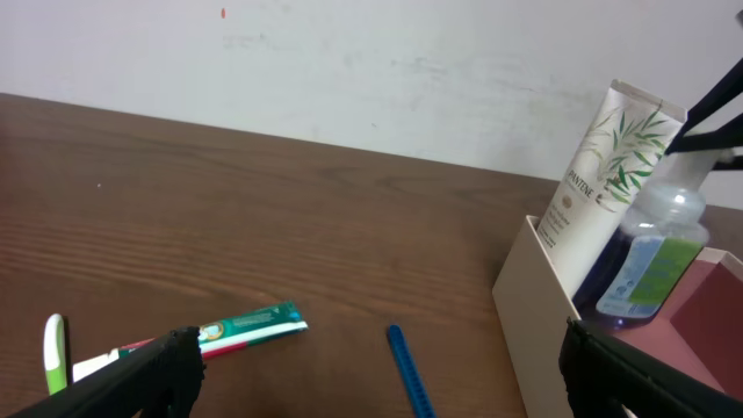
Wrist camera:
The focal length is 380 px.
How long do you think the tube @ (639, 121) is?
12.7 centimetres
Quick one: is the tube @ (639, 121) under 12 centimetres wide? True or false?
true
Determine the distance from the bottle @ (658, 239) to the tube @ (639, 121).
9.5 centimetres
